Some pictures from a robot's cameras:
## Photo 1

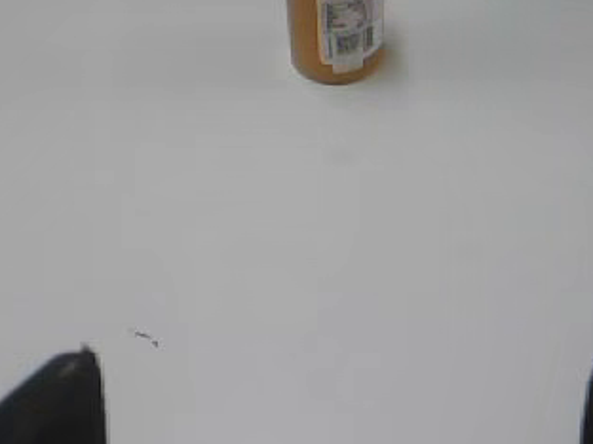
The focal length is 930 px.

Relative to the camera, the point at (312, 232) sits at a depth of 44 centimetres.
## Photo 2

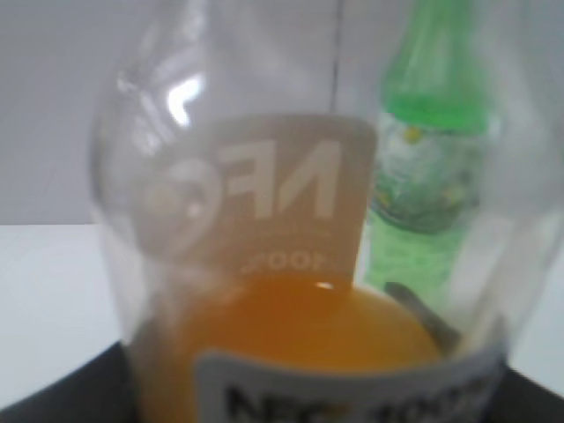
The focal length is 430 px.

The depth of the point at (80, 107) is 36 centimetres.
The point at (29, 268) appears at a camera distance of 34 centimetres.
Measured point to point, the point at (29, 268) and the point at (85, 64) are 16 centimetres apart.
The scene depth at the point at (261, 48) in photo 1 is 53 centimetres.
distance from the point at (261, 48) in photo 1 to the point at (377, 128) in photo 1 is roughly 9 centimetres
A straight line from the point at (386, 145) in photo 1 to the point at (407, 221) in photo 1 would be 5 centimetres long.
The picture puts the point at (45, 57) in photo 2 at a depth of 34 centimetres.
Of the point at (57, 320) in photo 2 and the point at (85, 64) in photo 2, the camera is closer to the point at (57, 320) in photo 2.
